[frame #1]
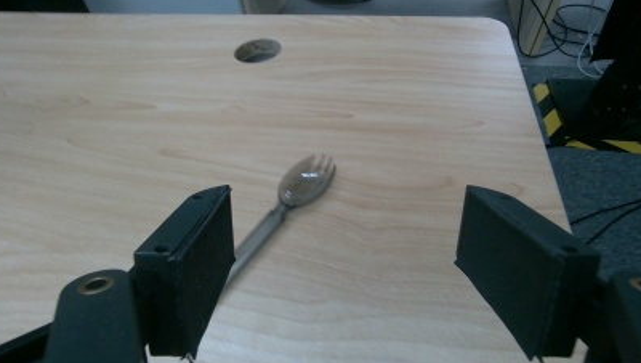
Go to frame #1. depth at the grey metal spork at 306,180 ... 23.2 cm
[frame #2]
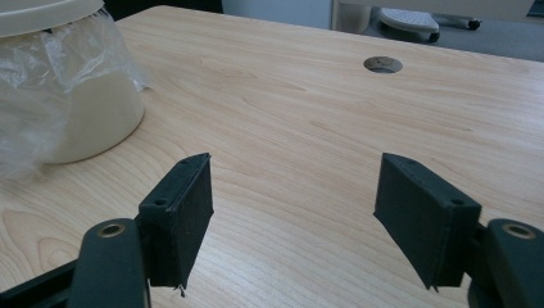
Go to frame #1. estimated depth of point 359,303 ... 17.8 cm
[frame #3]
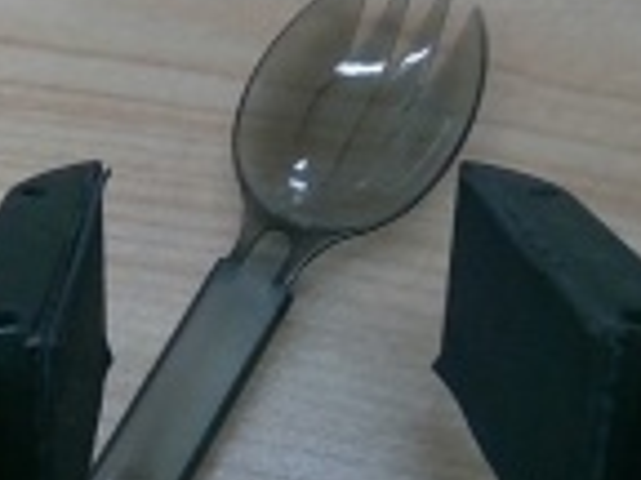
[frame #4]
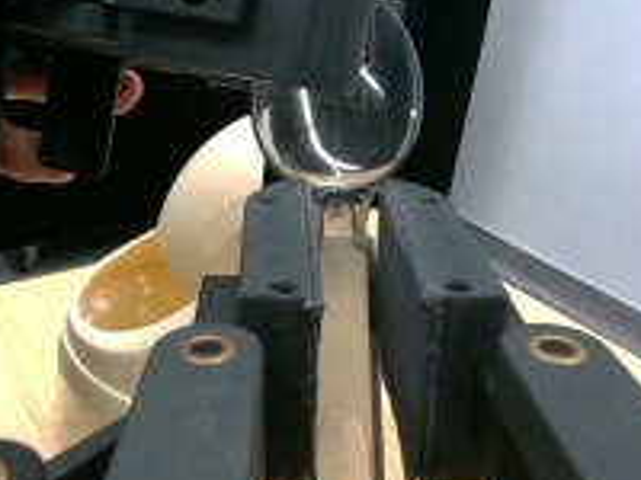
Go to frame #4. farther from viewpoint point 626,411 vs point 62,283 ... point 62,283
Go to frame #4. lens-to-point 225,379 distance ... 6.5 cm
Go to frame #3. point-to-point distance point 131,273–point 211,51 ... 3.9 cm
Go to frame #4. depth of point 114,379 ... 25.8 cm
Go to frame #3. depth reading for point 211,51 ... 14.8 cm
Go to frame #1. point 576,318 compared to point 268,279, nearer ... point 576,318
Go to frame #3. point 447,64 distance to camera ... 12.2 cm
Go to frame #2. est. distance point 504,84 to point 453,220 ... 34.7 cm
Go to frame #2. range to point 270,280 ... 17.8 cm
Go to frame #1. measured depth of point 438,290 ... 18.0 cm
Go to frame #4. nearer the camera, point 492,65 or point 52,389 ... point 52,389
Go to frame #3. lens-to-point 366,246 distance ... 13.4 cm
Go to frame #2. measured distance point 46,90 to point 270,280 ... 22.4 cm
